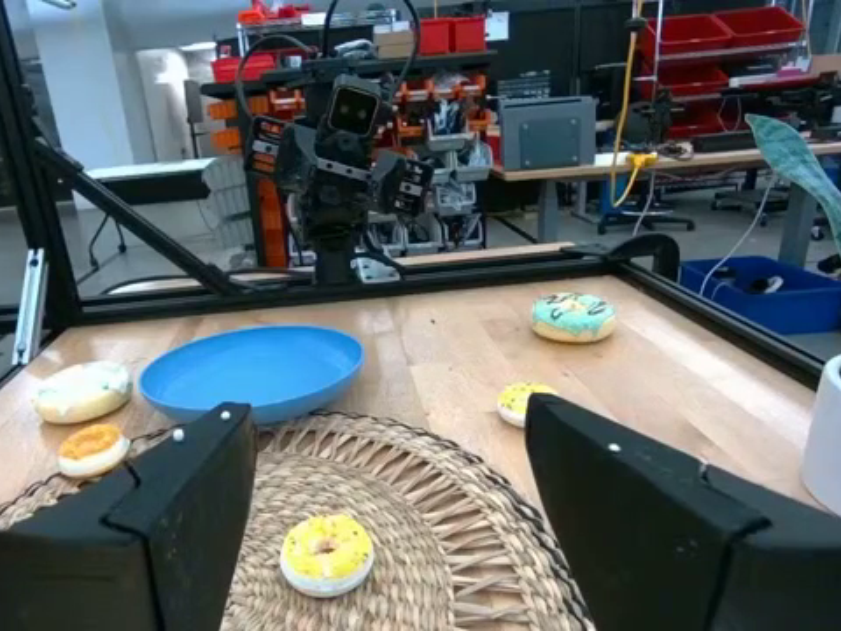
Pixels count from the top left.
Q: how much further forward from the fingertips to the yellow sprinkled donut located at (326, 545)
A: Estimated 14 centimeters.
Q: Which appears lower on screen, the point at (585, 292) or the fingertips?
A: In the photo, the fingertips appear lower than the point at (585, 292).
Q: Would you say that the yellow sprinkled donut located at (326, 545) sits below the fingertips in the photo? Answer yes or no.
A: Yes.
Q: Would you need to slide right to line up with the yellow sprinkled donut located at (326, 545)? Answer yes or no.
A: No
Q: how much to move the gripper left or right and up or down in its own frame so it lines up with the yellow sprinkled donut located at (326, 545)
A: It's 2 centimeters to the left and 15 centimeters down in the gripper's frame.
